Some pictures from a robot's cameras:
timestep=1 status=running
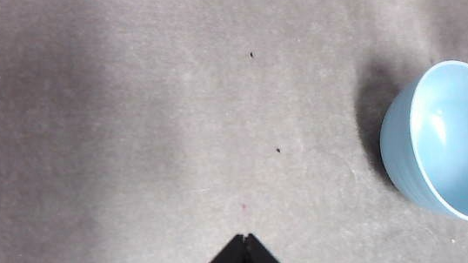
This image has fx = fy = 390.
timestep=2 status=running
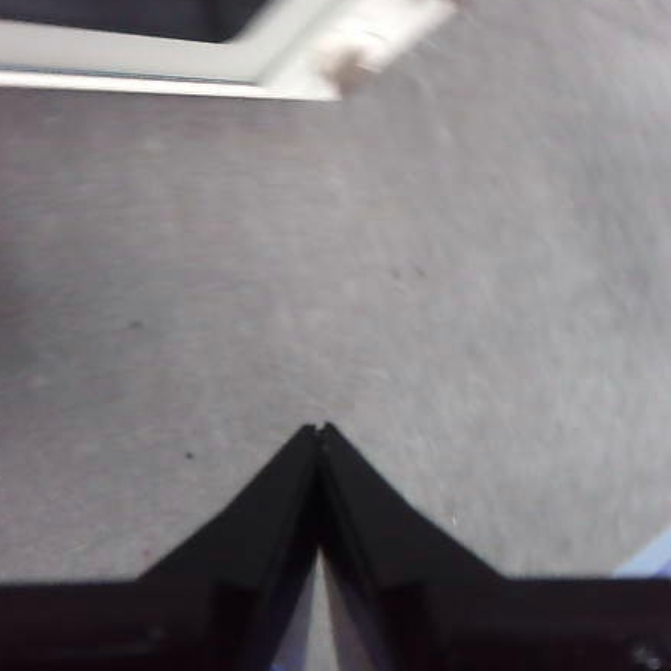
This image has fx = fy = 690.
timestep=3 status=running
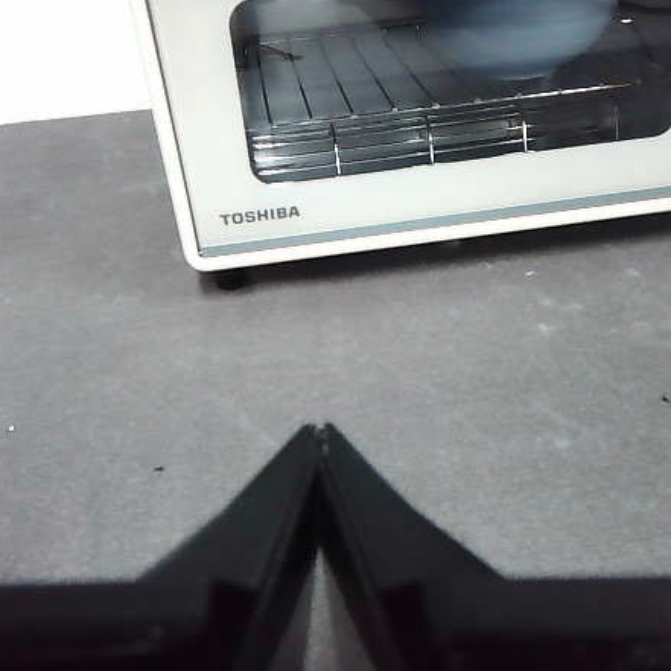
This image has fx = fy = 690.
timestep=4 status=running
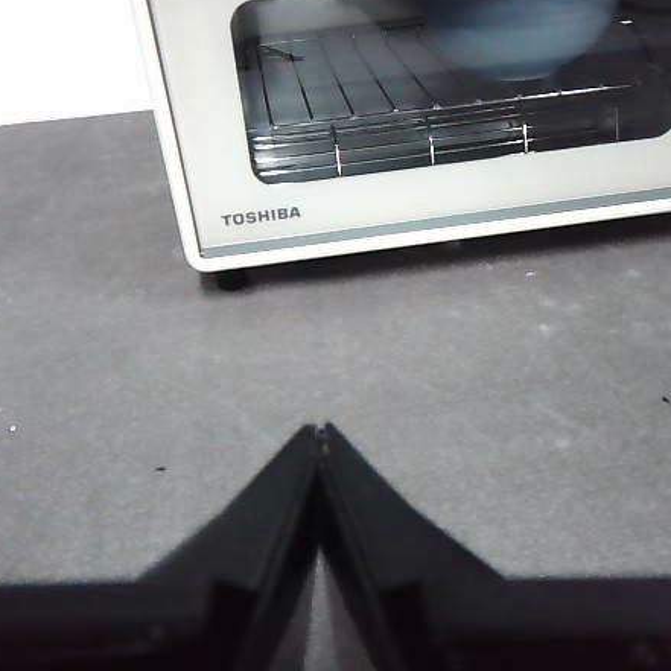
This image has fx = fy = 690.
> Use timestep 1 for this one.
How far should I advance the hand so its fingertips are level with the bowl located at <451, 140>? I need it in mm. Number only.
224
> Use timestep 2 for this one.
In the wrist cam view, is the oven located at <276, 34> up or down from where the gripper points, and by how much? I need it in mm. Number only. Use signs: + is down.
-78
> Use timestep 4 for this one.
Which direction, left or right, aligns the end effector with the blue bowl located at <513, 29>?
right
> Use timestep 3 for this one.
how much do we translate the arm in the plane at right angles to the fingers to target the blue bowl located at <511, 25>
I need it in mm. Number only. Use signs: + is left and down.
(-90, -81)
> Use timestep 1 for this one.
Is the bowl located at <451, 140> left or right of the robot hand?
right
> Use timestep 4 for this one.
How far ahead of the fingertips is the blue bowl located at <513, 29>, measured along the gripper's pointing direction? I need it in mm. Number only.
247
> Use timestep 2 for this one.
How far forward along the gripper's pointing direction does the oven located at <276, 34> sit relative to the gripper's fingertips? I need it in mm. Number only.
273
